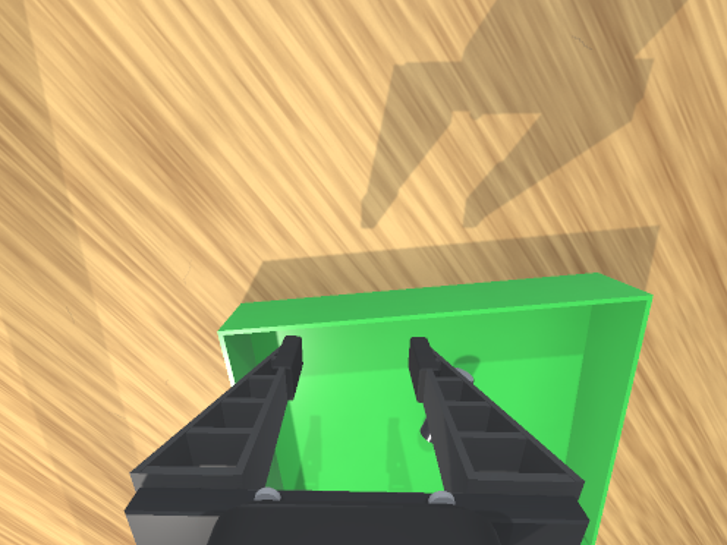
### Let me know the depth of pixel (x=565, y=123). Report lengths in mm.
about 172 millimetres

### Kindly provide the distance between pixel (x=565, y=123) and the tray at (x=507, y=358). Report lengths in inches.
about 5.2 inches

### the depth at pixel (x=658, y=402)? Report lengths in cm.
about 22.4 centimetres

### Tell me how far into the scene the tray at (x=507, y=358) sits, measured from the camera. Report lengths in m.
about 0.206 metres

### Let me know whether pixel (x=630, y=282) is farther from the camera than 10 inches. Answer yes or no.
no

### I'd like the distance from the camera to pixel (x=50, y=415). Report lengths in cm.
about 21.0 centimetres

